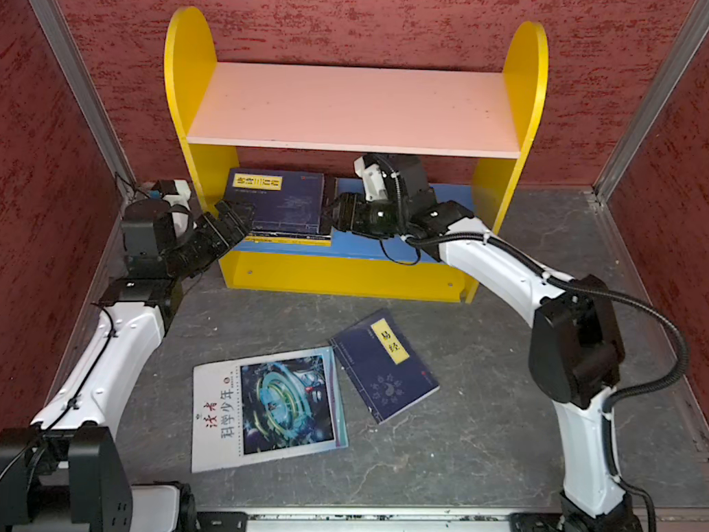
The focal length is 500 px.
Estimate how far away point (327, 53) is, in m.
0.998
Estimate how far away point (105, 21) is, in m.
0.956
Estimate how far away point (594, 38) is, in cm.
98.5
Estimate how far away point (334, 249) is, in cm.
94.1
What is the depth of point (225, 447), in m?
0.842
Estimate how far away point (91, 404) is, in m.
0.455
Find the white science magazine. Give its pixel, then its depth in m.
(259, 408), 0.880 m
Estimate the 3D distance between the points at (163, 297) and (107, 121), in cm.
69.5
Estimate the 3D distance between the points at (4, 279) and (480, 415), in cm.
84.1
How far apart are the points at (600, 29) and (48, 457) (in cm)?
110.5
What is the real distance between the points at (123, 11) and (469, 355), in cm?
92.8
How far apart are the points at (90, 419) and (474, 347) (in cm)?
71.9
